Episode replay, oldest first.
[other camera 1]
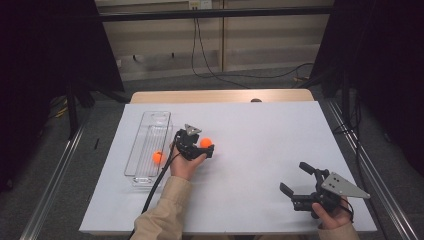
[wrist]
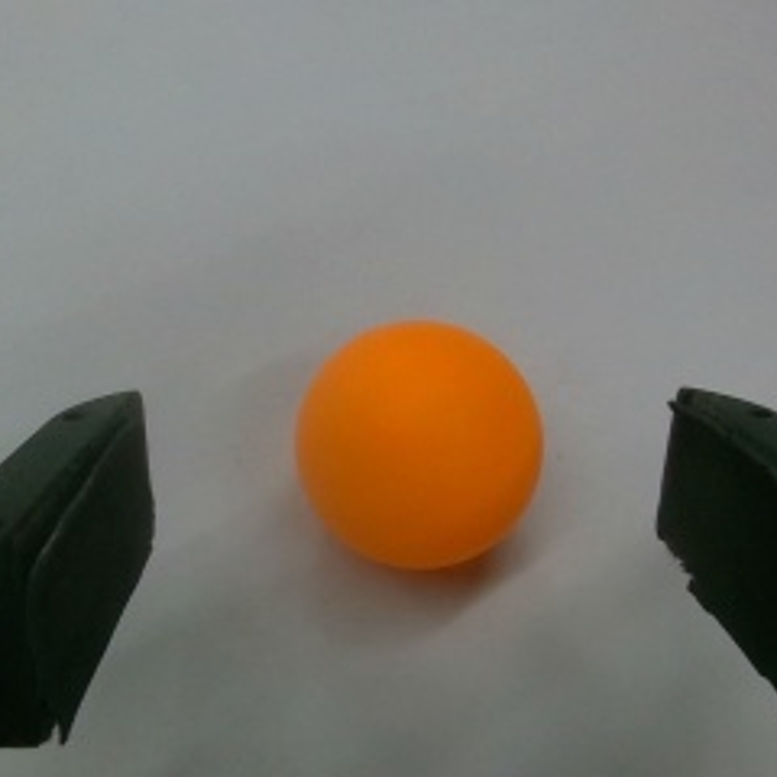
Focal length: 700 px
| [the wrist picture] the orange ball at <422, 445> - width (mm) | 37 |
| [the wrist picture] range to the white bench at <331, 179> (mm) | 173 |
